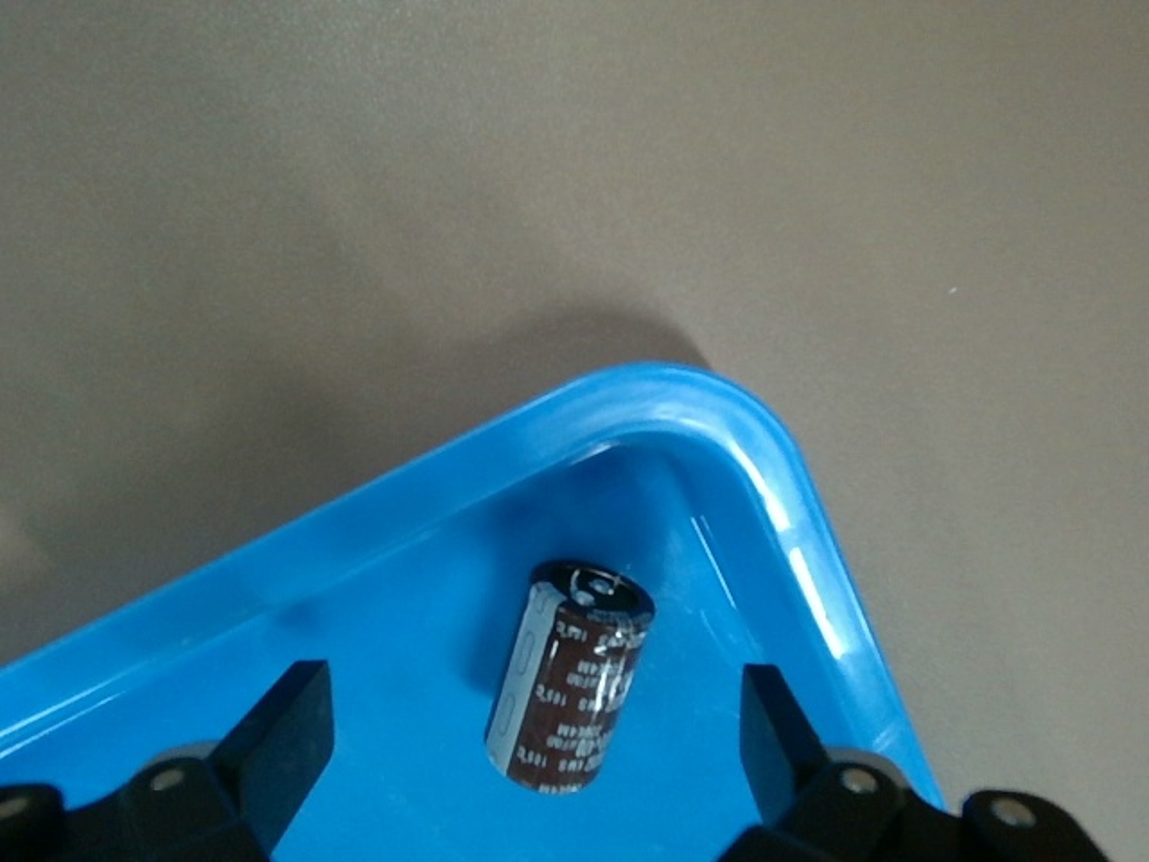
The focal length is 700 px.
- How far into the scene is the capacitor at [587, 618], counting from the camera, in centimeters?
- about 14.6 centimeters
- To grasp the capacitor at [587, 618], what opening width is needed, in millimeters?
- about 27 millimeters
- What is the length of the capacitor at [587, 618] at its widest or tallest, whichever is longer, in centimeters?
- about 5.2 centimeters
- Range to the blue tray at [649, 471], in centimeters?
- about 16.8 centimeters
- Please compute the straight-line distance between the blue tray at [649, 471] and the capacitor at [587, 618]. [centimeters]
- about 4.0 centimeters
